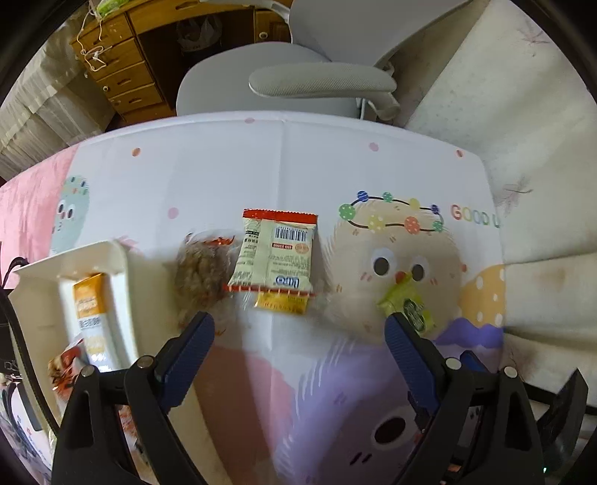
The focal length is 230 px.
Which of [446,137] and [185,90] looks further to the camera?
[185,90]

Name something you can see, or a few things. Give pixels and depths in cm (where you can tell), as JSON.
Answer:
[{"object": "clear bag", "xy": [203, 276]}, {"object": "table", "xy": [283, 168], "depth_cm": 22.5}, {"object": "chair", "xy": [298, 86], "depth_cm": 22.7}, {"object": "tray", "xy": [124, 283]}, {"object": "small packet", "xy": [283, 302], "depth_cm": 18.5}, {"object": "wrapper", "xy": [276, 254], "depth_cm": 18.5}]

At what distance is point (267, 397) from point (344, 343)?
92mm

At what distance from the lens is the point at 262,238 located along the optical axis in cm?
19.0

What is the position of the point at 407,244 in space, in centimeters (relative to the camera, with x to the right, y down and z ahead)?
(11.6, -1.0, 22.4)

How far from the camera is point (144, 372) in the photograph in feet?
0.204

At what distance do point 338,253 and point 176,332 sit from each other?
0.165m

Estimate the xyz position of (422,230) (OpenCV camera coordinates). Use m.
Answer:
(0.138, -0.025, 0.228)

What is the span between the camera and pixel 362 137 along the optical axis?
9.48 inches

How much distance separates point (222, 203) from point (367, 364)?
21.3 cm

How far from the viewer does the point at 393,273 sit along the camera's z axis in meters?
0.217

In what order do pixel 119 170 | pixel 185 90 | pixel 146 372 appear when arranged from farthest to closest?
pixel 185 90 > pixel 119 170 > pixel 146 372

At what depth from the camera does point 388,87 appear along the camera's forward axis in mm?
264

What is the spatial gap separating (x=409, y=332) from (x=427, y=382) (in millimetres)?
27

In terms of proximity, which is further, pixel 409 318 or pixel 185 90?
pixel 185 90

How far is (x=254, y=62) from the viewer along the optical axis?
48.3cm

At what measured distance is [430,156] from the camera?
0.814 feet

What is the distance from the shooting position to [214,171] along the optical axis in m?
0.218
